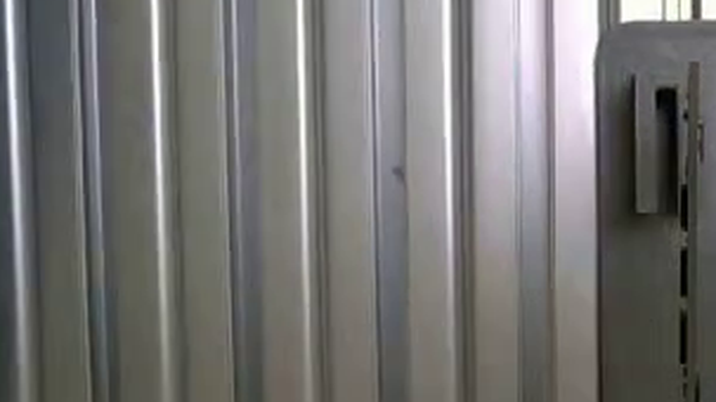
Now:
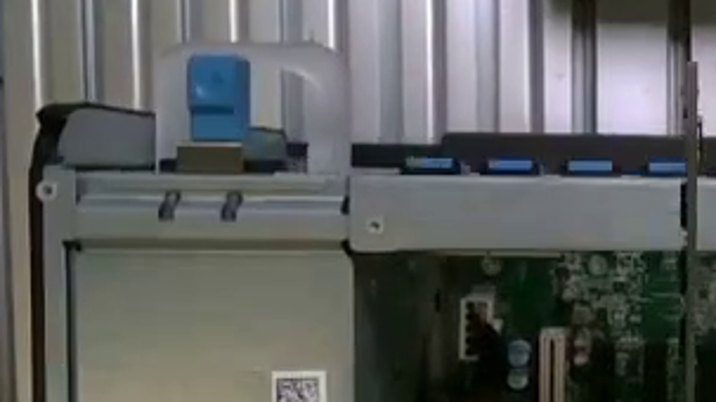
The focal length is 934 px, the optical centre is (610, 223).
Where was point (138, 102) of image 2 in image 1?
out of view
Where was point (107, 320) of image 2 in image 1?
out of view
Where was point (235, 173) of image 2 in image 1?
out of view
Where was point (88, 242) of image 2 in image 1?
out of view
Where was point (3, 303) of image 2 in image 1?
out of view
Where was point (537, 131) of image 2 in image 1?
out of view
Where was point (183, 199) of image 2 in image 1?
out of view
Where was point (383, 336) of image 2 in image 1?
out of view
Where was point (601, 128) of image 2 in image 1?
out of view
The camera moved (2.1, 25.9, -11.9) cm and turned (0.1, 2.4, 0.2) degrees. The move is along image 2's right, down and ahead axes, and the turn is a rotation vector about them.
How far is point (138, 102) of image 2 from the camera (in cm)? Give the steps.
In image 1: out of view, so can't triangulate
Depth by eye ~ 37.3 cm
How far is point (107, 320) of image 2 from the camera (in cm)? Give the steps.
In image 1: out of view, so can't triangulate
Depth by eye ~ 21.6 cm
